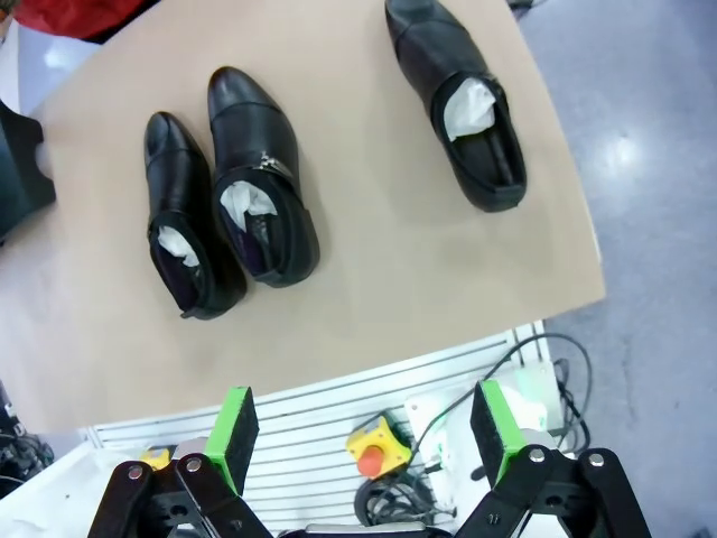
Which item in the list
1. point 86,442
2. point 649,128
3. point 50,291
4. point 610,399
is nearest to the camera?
point 50,291

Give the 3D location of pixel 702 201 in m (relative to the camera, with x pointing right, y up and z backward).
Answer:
(1.265, 0.278, -1.096)

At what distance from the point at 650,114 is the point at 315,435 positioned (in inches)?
57.25

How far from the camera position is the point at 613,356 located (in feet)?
4.158

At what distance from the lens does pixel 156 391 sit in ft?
1.867

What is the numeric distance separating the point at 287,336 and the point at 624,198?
49.13 inches

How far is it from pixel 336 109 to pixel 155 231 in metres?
0.248

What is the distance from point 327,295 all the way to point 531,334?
319 mm

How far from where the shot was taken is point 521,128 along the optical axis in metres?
0.410

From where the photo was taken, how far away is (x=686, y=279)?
115.8 centimetres

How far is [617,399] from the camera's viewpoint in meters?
1.286

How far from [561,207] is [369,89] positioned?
10.12 inches

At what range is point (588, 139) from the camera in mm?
1169

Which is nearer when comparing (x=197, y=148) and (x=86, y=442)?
(x=197, y=148)

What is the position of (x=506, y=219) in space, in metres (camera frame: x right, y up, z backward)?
(0.165, 0.064, -0.432)

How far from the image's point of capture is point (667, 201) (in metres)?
1.134

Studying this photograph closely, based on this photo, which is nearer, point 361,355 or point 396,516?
point 361,355

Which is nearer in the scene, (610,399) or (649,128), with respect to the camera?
(649,128)

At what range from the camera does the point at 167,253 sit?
427 mm

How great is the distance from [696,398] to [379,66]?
1741 millimetres

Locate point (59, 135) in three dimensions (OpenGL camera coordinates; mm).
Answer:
(-507, 240, -528)

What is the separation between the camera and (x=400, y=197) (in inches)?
17.72

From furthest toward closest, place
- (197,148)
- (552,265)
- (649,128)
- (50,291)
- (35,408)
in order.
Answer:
(649,128) > (35,408) > (50,291) > (197,148) > (552,265)
